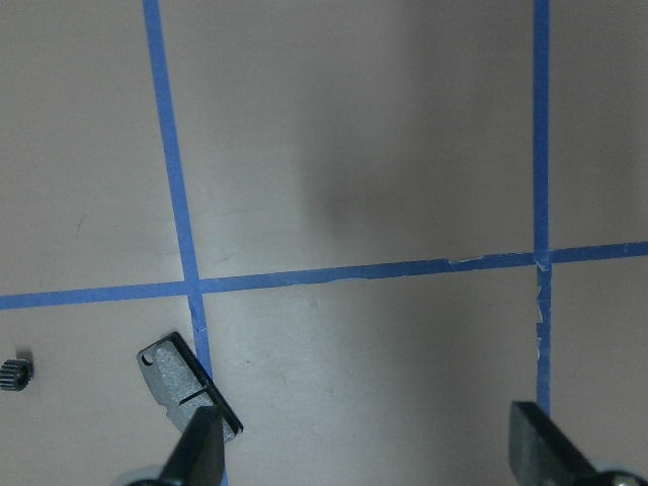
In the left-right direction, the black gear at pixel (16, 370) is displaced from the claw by 0.232 m to the left.
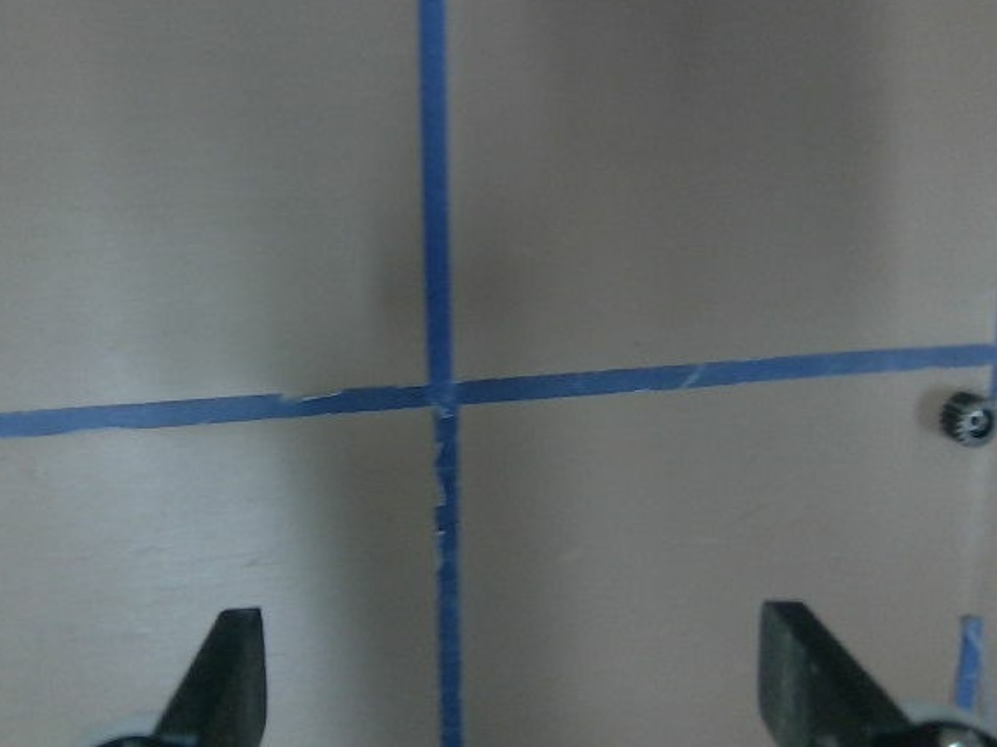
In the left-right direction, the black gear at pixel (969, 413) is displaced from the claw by 0.212 m to the right.
